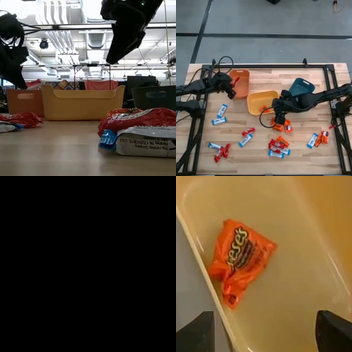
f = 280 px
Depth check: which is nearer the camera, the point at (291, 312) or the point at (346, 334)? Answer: The point at (346, 334).
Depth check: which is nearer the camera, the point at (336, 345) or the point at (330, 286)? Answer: The point at (336, 345).
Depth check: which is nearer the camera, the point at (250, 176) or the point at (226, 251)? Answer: The point at (226, 251).
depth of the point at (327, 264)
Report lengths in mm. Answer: Approx. 266mm.
